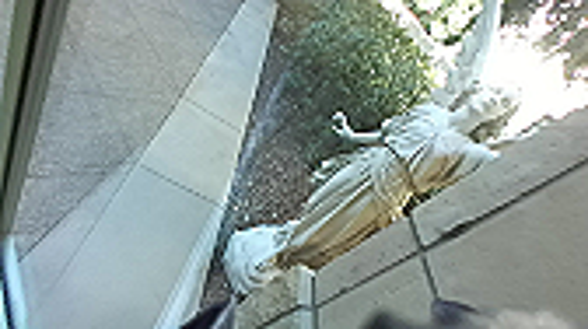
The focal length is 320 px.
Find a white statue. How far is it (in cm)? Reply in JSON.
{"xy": [355, 204], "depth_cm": 117.0}
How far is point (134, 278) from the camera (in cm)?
117.3
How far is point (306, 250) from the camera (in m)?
1.26
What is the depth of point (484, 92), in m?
1.08
